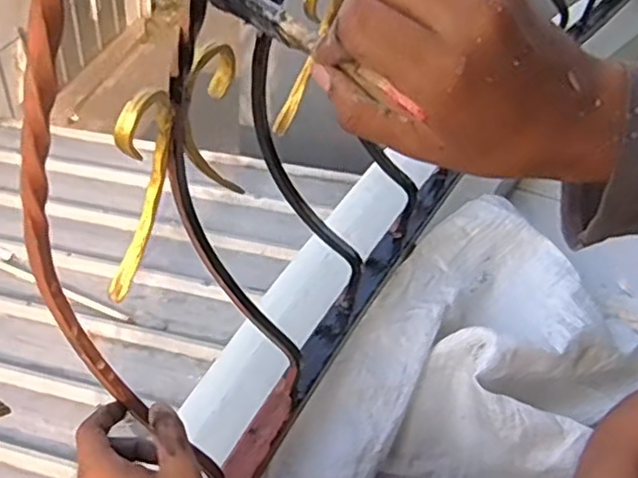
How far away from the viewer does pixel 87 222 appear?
100.78 inches

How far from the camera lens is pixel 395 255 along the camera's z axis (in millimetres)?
773

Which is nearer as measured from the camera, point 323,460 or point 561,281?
point 323,460

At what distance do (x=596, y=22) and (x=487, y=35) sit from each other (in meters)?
1.111

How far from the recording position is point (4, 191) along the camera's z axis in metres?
2.596

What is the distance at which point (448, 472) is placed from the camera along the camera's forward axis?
2.362 feet

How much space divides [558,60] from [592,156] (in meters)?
0.049

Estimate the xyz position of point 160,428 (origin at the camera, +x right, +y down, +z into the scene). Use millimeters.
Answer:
(-101, 121, 402)

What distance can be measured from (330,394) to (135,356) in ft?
5.177

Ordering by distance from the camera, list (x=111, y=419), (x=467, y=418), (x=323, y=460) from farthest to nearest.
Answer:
(x=467, y=418), (x=323, y=460), (x=111, y=419)

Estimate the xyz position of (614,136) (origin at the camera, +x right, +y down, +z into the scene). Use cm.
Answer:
(13.2, -4.4, 31.4)

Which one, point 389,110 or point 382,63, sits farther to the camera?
point 389,110

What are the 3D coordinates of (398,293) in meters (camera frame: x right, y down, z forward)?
(0.090, 0.065, 0.759)

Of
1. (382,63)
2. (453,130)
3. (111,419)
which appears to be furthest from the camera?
(111,419)

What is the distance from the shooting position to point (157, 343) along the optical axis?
2.121 meters

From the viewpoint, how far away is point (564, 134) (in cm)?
30.9

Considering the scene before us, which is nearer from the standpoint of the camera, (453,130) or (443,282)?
(453,130)

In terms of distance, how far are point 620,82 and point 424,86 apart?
3.87 inches

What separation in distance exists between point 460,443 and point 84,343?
0.467 meters

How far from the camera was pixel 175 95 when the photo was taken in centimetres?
43.9

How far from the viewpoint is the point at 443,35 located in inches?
10.70

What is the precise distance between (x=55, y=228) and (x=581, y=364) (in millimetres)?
2128

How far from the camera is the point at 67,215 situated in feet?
8.256
